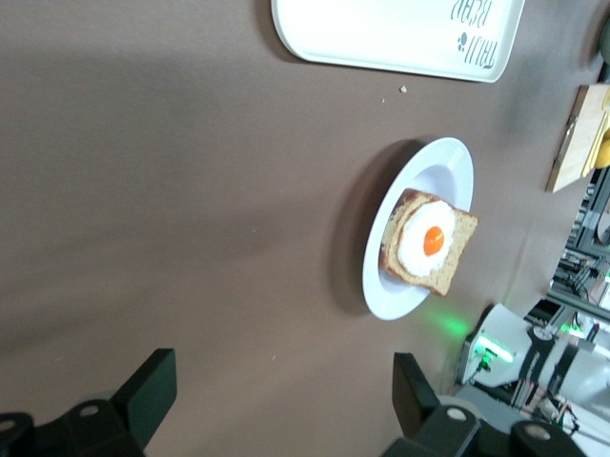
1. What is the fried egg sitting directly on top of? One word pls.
Bread
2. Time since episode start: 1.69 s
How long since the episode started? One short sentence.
It has been 1.69 s since the episode started.
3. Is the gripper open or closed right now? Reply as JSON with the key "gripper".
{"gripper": "open"}
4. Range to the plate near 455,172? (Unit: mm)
434 mm
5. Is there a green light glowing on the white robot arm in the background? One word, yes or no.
Yes
